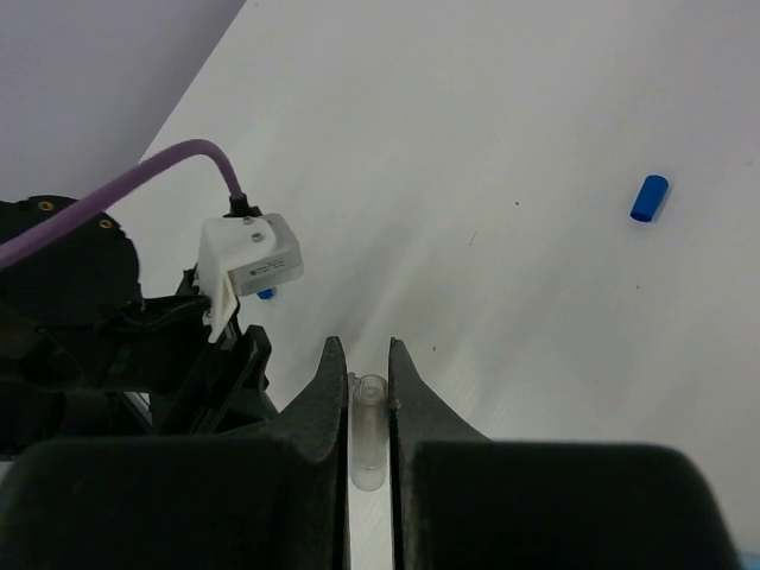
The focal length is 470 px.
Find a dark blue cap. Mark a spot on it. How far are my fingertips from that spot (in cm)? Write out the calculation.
Where the fingertips would meet: pixel (371, 351), depth ≈ 14.9 cm
Dark blue cap: pixel (653, 190), depth ≈ 32.6 cm
Forward = object depth - fingertip depth = 32.6 - 14.9 = 17.7 cm
Right of the fingertips ≈ 19.7 cm
Down from the fingertips ≈ -8.8 cm
Total distance = √(forward² + right² + down²) = √(17.7² + 19.7² + (-8.8)²) = 27.9 cm
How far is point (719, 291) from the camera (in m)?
0.298
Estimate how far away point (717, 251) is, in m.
0.306
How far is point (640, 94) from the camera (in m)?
0.366
